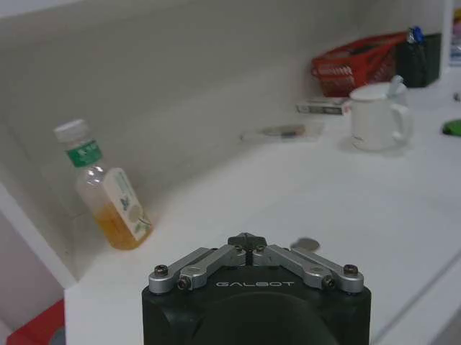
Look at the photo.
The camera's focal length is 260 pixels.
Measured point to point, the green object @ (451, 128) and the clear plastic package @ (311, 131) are 25.9 centimetres apart.
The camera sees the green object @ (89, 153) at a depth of 33.9 centimetres.
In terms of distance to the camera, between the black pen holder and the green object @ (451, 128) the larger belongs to the black pen holder.
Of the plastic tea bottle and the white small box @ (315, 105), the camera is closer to the plastic tea bottle.
